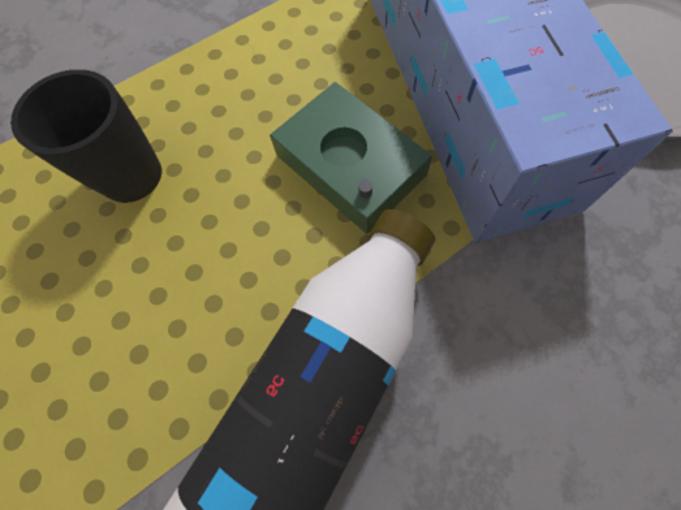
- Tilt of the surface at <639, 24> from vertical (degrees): 90
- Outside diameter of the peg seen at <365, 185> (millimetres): 7
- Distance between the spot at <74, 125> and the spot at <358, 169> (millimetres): 155
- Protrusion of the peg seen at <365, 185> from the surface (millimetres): 8
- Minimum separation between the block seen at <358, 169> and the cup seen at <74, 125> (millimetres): 66
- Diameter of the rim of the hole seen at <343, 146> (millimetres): 26
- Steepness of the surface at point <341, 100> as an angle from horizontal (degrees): 0
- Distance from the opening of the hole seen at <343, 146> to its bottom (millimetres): 9
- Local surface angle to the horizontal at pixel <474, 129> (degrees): 90
